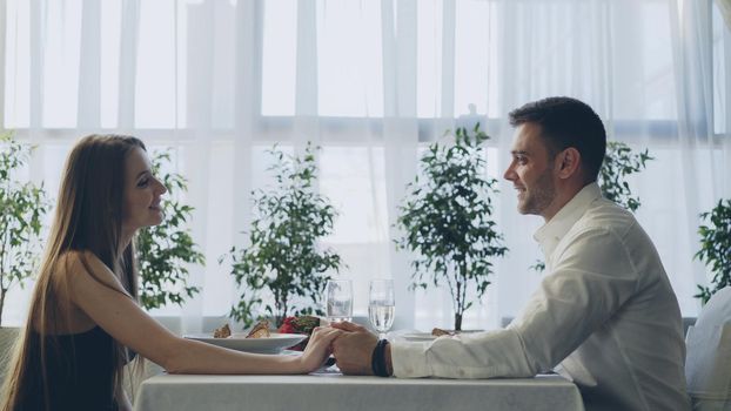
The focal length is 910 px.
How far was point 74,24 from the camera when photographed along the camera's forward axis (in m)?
4.43

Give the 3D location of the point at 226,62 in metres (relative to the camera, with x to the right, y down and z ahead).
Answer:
(-0.68, -0.70, 4.45)

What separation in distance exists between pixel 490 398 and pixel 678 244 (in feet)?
10.9

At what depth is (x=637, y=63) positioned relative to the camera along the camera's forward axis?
178 inches

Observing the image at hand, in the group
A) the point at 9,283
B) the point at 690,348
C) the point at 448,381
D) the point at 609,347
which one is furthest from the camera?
the point at 9,283

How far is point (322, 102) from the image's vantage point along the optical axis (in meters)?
4.45

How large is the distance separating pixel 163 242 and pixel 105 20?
1.15 metres

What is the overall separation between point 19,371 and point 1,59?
2965 millimetres

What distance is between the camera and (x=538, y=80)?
4.46 meters

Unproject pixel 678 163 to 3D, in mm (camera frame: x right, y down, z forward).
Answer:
(1554, -207, 4496)

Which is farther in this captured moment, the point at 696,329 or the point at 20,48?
the point at 20,48

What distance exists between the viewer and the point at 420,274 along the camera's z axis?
14.1ft

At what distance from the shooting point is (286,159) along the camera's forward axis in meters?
4.45

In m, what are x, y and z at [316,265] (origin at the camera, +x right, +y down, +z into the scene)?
(-0.21, 0.26, 3.92)

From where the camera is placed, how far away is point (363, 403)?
1.40m

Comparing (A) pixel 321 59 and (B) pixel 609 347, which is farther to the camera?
(A) pixel 321 59

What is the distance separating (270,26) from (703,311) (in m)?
2.83

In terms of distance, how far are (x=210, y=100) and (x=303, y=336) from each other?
9.17 feet

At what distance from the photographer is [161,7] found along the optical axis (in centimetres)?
444

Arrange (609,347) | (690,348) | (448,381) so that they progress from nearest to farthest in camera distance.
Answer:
(448,381) → (609,347) → (690,348)

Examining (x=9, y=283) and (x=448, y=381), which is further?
(x=9, y=283)

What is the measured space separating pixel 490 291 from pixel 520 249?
0.82 ft

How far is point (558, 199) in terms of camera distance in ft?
6.98
